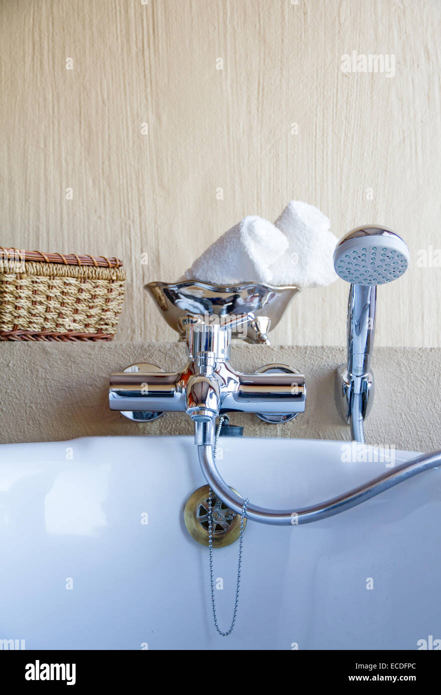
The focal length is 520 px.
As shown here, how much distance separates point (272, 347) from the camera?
73 cm

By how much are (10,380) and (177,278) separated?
0.39m

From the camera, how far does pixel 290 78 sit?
3.40ft

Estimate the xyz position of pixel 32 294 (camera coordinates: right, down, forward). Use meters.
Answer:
(-0.25, -0.07, 0.70)

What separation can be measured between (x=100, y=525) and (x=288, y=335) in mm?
547

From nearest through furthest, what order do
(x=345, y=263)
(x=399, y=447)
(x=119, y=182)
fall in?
(x=345, y=263)
(x=399, y=447)
(x=119, y=182)

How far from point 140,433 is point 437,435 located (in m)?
0.40

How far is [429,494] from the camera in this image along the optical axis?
525 millimetres

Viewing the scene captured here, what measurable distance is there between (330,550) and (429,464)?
153 millimetres

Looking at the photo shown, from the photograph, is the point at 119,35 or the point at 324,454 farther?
the point at 119,35

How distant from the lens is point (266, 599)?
572 millimetres

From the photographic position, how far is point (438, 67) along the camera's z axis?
105cm

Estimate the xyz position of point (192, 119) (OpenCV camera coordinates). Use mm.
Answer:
(-54, -445, 1015)

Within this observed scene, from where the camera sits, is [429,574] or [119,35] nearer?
[429,574]

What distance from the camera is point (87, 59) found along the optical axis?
1.01 meters

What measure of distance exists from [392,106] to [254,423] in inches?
29.0

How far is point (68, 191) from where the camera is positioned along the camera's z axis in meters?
0.98

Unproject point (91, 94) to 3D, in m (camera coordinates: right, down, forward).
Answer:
(-0.25, -0.49, 1.00)

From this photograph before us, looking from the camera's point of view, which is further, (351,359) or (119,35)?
(119,35)

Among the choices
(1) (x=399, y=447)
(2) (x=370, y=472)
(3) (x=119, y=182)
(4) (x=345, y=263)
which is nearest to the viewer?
(4) (x=345, y=263)

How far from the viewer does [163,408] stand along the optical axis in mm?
615

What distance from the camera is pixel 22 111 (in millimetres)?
986

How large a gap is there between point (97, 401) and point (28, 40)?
29.4 inches
